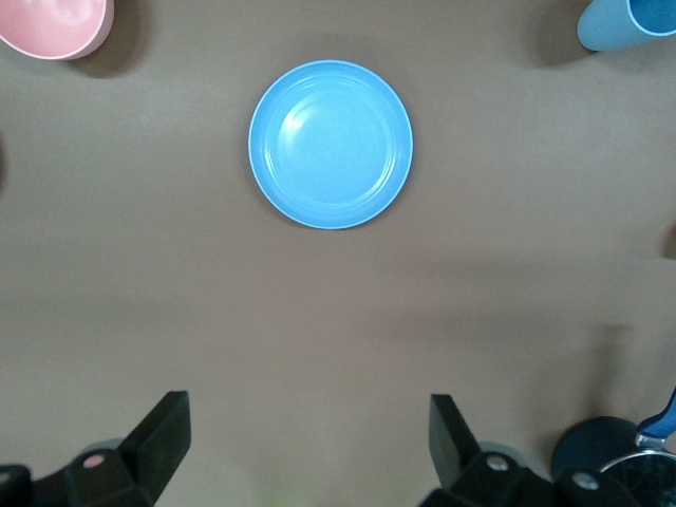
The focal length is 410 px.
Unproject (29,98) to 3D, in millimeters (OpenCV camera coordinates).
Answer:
(-383, -192, 497)

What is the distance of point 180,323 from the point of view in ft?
1.838

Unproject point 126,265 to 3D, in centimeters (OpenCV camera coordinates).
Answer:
(-28.6, 1.4, 54.2)

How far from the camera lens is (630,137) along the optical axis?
51.7cm

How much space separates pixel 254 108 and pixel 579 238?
1.497 feet

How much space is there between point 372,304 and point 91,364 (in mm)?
405

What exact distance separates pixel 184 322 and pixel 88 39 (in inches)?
13.85

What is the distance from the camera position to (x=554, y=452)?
1.994 ft

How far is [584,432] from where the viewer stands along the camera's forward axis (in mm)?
580

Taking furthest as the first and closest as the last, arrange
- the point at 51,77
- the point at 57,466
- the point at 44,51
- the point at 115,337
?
the point at 57,466 → the point at 115,337 → the point at 51,77 → the point at 44,51

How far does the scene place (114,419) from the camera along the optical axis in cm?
59.1

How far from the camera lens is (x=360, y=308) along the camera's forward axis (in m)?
0.558

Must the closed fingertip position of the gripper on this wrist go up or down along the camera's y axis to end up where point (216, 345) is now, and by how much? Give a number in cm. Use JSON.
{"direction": "down", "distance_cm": 6.7}

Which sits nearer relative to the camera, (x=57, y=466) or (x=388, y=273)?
(x=388, y=273)

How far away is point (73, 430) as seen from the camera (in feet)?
1.947

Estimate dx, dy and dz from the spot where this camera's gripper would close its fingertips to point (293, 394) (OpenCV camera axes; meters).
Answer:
(-0.057, 0.140, 0.420)

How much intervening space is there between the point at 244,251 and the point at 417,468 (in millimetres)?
415

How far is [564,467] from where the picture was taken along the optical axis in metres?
0.571

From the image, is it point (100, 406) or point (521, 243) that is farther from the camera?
point (100, 406)

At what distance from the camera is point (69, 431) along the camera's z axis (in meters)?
0.594

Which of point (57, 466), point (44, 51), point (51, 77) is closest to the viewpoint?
point (44, 51)

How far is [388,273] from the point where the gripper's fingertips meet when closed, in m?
0.393

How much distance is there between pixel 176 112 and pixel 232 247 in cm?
18.1

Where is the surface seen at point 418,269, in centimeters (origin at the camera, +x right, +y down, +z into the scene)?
(10.4, 2.0, 54.8)

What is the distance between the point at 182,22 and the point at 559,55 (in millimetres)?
458

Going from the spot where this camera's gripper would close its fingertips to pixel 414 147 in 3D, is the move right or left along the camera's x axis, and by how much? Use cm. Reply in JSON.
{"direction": "right", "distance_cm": 10.4}

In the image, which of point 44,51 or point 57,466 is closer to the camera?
point 44,51
